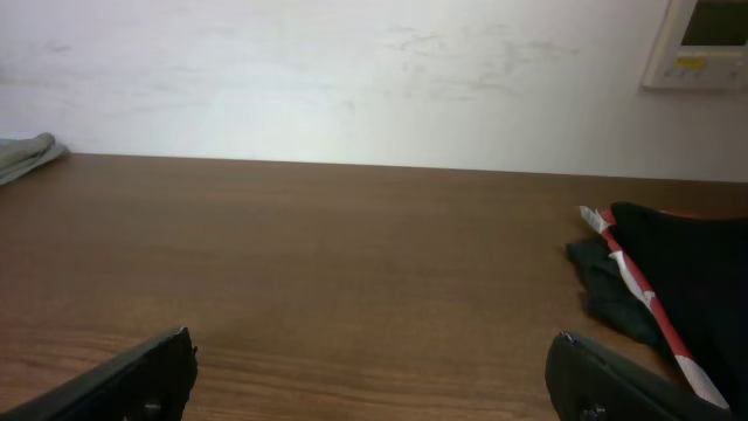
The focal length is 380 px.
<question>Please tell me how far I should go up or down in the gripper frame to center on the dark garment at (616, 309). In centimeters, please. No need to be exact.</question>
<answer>The gripper should go 15 cm down.</answer>
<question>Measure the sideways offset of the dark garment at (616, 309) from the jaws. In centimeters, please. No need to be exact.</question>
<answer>Estimate: 22 cm right.</answer>
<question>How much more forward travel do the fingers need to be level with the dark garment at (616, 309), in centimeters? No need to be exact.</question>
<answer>Roughly 20 cm ahead of the tips.</answer>
